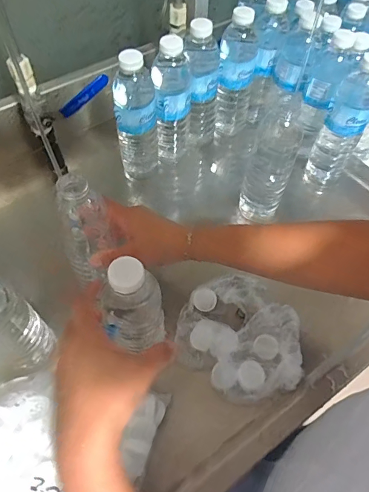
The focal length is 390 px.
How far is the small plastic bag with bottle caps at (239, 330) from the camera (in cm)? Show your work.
Endpoints: (174, 338), (300, 338)
Real size ≈ 16.2 cm
Size in pixels = 300 - 174 = 126 px
Depth = focal length × real size / size in pixels = 390 × 16.2 / 126 = 50.1 cm
